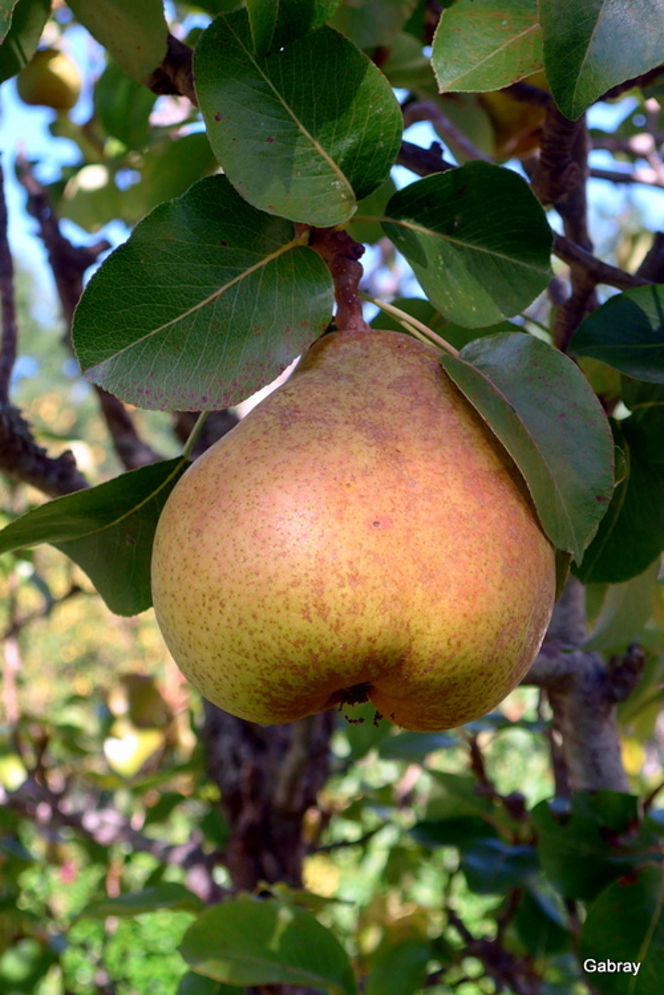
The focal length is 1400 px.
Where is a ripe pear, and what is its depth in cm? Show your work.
Pixel: (356, 549)
Edge pixels: (161, 629), (519, 478)
Apparent size = √((519 − 161)² + (629 − 478)²) = 389 px
Real size ≈ 8.3 cm
Distance = focal length × real size ÷ apparent size = 1400 × 8.3 ÷ 389 = 29.9 cm
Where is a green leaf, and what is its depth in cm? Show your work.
Pixel: (201, 304)
Edge pixels: (81, 362), (312, 251)
Apparent size = √((312 − 81)² + (362 − 251)²) = 256 px
Real size ≈ 5.8 cm
Distance = focal length × real size ÷ apparent size = 1400 × 5.8 ÷ 256 = 31.7 cm
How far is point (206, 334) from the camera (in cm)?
31.7
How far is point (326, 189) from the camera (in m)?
0.32
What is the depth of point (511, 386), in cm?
31.4
